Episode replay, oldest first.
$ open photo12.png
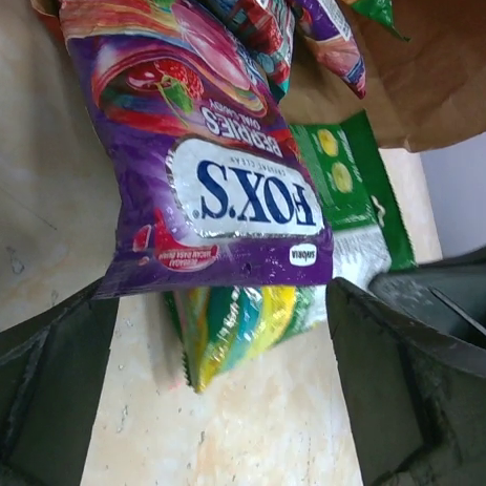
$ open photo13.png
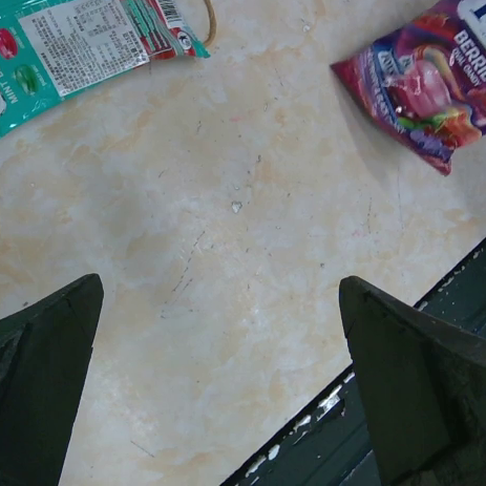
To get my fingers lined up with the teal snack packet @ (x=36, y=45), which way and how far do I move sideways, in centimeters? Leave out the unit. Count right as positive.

-10.7

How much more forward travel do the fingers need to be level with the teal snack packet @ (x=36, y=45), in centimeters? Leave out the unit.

15.0

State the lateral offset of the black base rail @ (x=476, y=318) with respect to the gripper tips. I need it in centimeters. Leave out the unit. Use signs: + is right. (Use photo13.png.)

+25.3

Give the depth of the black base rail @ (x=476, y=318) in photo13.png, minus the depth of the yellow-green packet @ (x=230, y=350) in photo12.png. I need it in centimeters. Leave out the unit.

21.4

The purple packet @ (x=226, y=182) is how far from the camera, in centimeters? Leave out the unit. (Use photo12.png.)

13.7

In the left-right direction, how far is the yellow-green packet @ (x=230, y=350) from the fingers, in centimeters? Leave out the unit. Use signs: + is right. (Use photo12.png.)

+0.4

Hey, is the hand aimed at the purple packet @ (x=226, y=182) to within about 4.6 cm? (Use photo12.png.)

Yes

